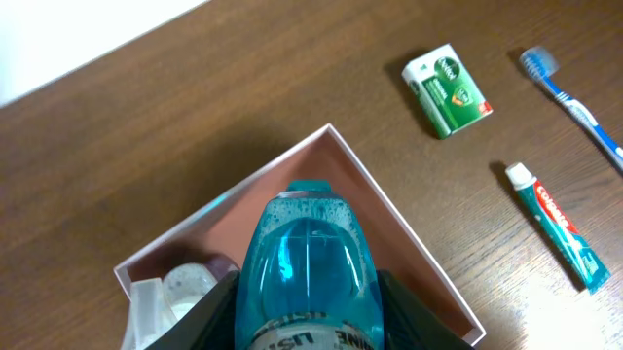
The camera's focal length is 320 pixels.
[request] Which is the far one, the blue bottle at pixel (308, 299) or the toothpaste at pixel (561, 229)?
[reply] the toothpaste
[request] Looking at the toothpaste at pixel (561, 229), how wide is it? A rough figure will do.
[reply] 2 centimetres
